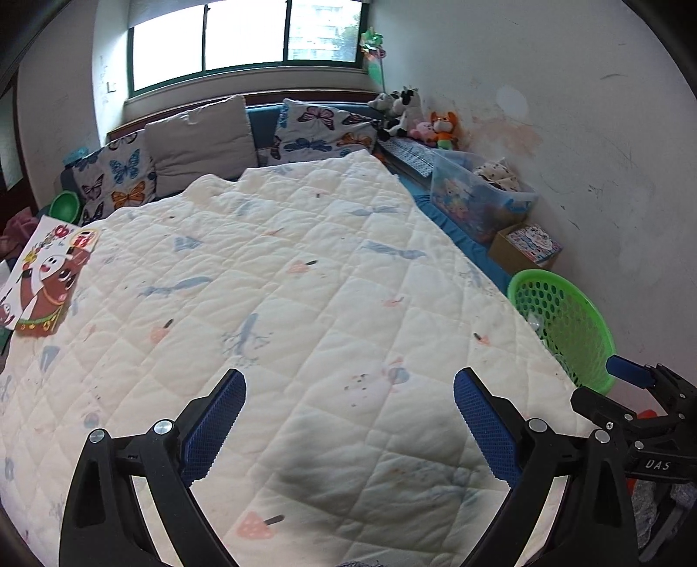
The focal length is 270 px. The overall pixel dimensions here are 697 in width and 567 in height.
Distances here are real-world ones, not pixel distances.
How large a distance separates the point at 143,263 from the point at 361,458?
0.367m

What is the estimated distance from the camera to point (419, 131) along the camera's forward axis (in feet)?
4.139

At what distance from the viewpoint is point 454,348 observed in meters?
0.252

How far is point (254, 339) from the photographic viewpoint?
241mm

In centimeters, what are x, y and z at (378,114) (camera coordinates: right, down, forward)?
(19.8, -116.8, 142.6)

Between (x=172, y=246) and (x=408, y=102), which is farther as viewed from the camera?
(x=408, y=102)

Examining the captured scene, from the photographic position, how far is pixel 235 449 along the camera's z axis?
0.170m

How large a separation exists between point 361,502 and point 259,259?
0.284 m

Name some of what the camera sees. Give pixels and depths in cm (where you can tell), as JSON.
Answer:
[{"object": "picture book", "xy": [44, 279]}, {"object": "quilt", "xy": [279, 279], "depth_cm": 29.8}]

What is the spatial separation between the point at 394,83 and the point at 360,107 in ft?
1.419

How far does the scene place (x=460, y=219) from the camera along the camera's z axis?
100.6cm

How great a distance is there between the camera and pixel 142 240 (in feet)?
1.101

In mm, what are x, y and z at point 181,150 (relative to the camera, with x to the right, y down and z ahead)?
(-887, -777, 1073)

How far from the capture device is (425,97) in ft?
4.174

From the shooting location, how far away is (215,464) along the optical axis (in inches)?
6.22

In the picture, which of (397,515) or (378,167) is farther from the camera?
(378,167)

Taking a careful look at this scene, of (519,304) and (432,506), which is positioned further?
(519,304)

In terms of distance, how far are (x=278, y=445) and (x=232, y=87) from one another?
232.9cm
